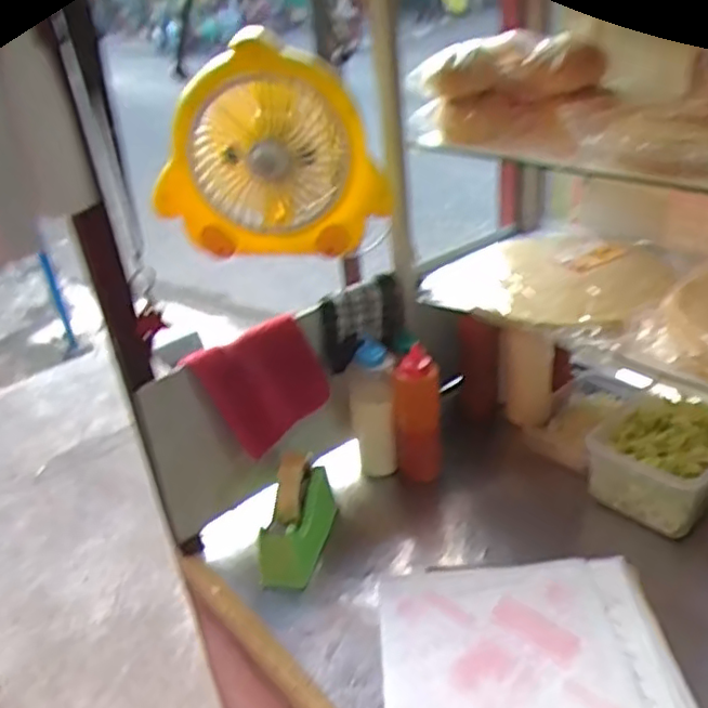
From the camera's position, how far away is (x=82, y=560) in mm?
2287

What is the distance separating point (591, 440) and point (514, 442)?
0.16 meters

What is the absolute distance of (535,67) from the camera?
764mm

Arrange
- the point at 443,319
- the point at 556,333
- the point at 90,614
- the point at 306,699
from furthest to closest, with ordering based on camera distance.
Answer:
1. the point at 90,614
2. the point at 443,319
3. the point at 556,333
4. the point at 306,699

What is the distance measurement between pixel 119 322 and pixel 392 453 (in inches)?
17.46

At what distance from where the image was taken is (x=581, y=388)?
3.523 feet

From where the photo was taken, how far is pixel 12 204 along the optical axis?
0.61 metres

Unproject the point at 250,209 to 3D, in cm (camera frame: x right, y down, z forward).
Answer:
(-12.3, -17.2, 80.1)

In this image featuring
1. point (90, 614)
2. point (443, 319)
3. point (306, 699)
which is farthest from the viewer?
point (90, 614)

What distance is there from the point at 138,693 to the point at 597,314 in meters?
1.67

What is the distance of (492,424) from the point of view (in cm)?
108.0

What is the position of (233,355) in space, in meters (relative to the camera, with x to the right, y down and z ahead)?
(-0.147, 0.002, 0.821)

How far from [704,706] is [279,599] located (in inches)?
18.17

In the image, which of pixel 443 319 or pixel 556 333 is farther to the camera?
pixel 443 319

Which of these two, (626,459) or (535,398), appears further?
(535,398)

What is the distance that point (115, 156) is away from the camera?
0.63 meters

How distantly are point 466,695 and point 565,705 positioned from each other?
96mm

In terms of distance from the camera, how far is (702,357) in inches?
27.55

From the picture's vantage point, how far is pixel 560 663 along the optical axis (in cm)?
69.7

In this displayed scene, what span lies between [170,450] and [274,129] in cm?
39.5

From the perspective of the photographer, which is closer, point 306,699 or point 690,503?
point 306,699

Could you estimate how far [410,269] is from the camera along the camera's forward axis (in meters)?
0.92

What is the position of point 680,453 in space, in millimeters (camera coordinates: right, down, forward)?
(412, 125, 851)
